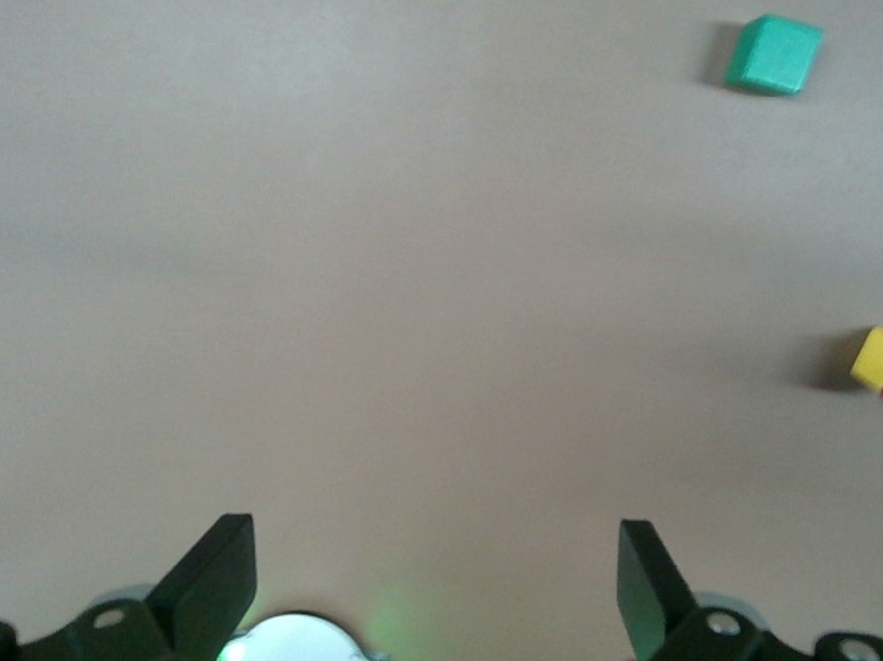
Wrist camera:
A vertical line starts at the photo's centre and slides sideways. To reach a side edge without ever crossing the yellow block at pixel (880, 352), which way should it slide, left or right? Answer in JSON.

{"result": "left"}

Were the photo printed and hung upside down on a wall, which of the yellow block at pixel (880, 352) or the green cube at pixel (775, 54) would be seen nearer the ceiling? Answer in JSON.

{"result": "the yellow block"}

